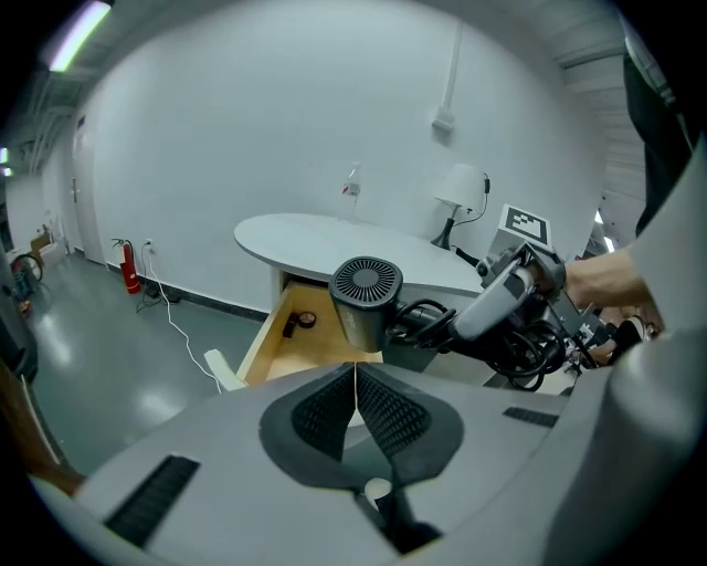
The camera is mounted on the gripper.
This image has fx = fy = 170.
### Compute the depth of pixel (359, 207) in camera coordinates. Roughly is fine. Spell it out.
seventy-two centimetres

### How far does pixel (282, 287) lie from the point of view of this shot? Roughly is fine. Spell it out.
thirty-nine centimetres

### I need the actual distance from pixel (282, 287) to pixel (213, 383), not the on-screen one. Roughly is fine. Spell it out.
seventy-three centimetres

